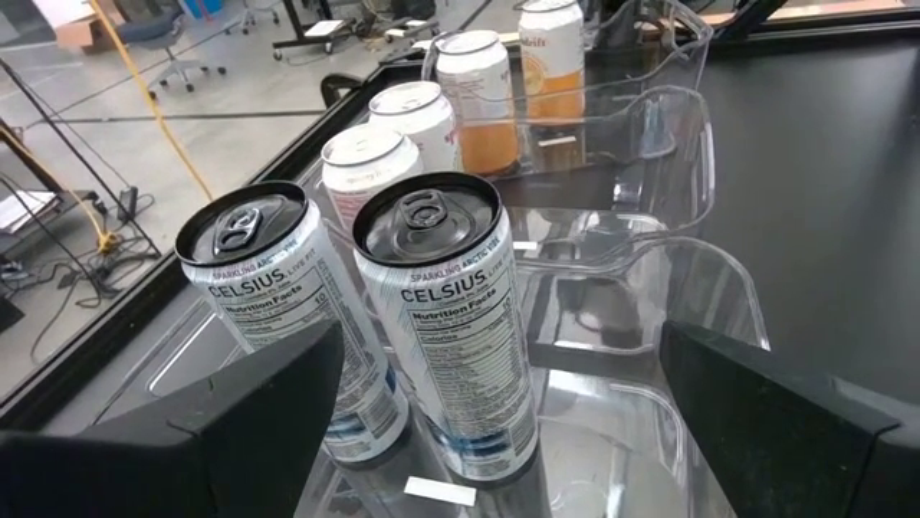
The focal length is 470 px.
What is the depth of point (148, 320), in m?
0.409
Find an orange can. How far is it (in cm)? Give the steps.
Position in the image: (551, 23)
Edge pixels: (521, 60), (583, 58)
Size in pixels = √((583 − 521)² + (60 − 58)²) = 62 px
Actual size ≈ 5.9 cm
Depth = focal length × actual size / size in pixels = 470 × 5.9 / 62 = 44.7 cm
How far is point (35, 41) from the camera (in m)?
4.373
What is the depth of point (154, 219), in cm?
250.0
